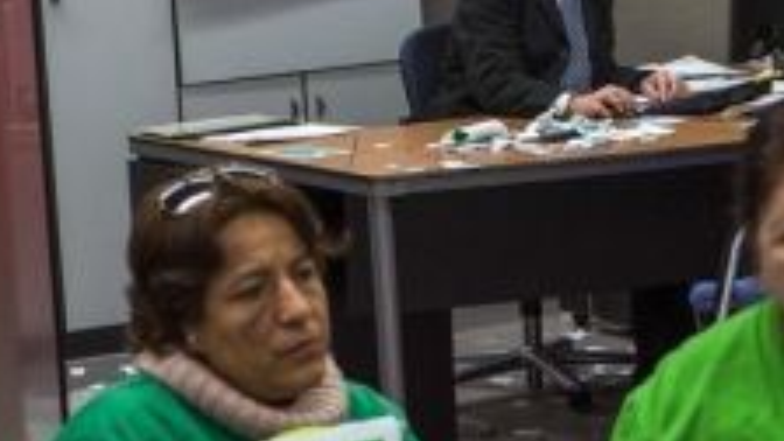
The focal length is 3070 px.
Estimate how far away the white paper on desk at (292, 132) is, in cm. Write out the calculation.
Opposite edges: (207, 136), (357, 130)
Physical size ~ 39.0 cm
Size in the image = sqrt((357 - 207)**2 + (136 - 130)**2) = 150 px
Distance from the camera = focal length * physical size / size in the image = 3070 * 39.0 / 150 = 798.2 cm
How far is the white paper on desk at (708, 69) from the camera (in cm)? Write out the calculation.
Opposite edges: (671, 62), (738, 80)
Physical size ~ 19.1 cm
Size in the image = sqrt((738 - 671)**2 + (80 - 62)**2) = 69 px
Distance from the camera = focal length * physical size / size in the image = 3070 * 19.1 / 69 = 849.8 cm
